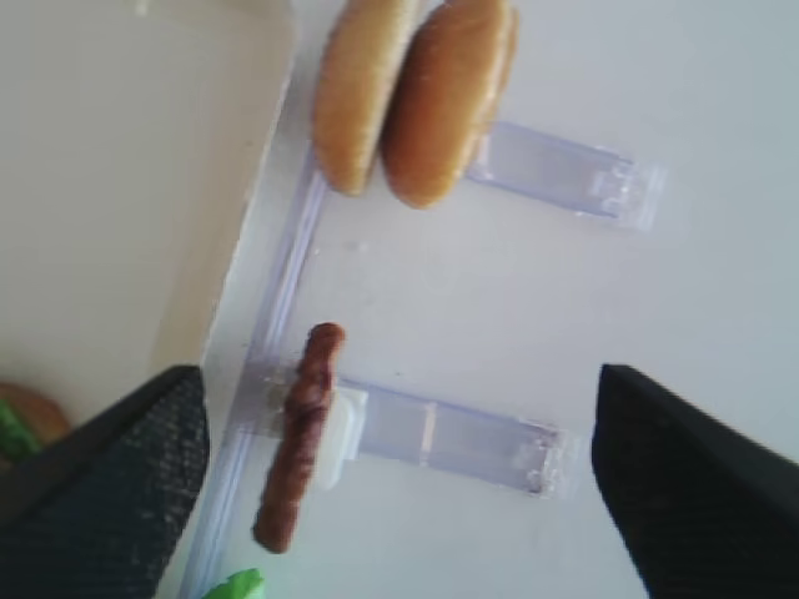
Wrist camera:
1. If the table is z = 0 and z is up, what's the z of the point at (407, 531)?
0.0 inches
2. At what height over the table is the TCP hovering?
7.4 inches
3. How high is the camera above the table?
12.2 inches
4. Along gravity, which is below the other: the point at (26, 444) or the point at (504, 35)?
The point at (26, 444)
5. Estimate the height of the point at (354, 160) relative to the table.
3.1 inches
